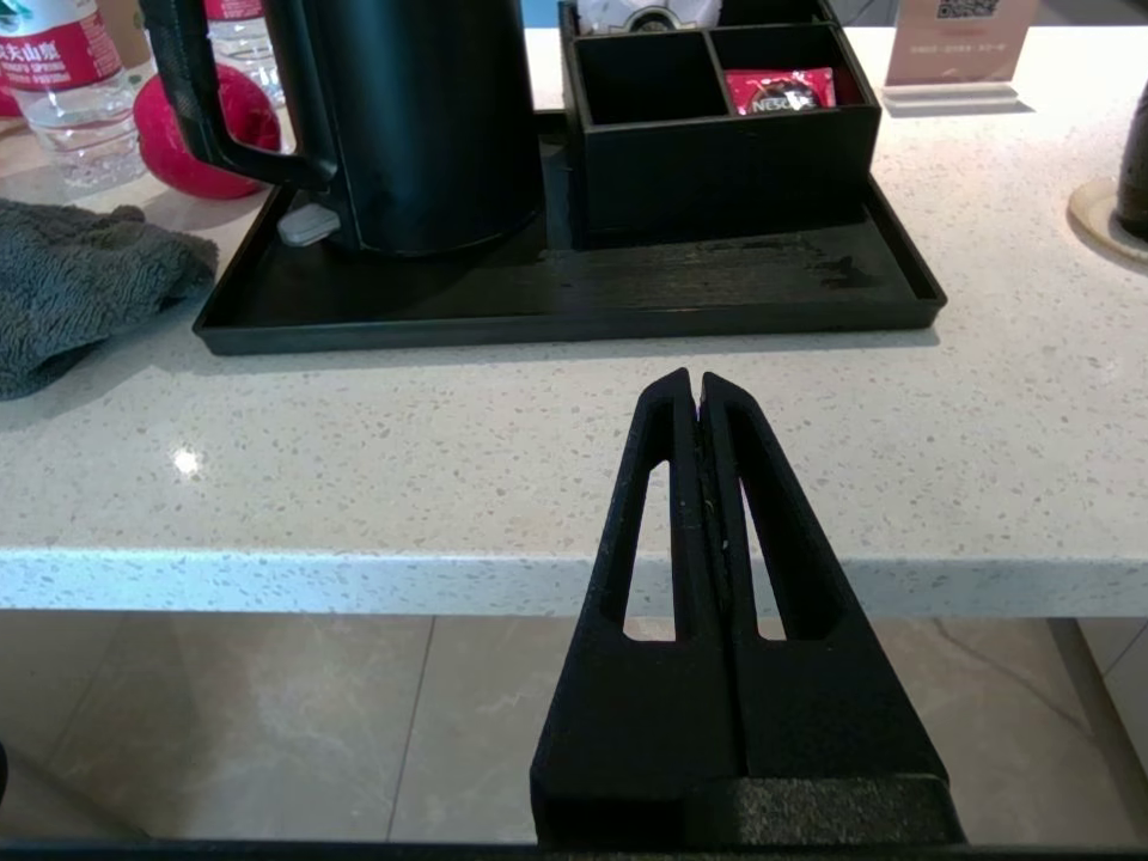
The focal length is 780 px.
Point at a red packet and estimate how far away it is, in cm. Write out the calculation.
Pixel: (768, 91)
Edges: (730, 93), (833, 89)
Size in pixels = √((833 - 730)² + (93 - 89)²) = 103 px
True size ≈ 6.2 cm
Distance from the camera = focal length × true size / size in pixels = 780 × 6.2 / 103 = 47.0 cm
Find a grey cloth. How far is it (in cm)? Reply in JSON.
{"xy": [19, 279], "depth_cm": 33.9}
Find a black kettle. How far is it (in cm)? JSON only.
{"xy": [402, 69], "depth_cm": 35.9}
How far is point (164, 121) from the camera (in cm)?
42.8
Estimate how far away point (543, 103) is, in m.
0.598
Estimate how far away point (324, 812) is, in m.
1.069
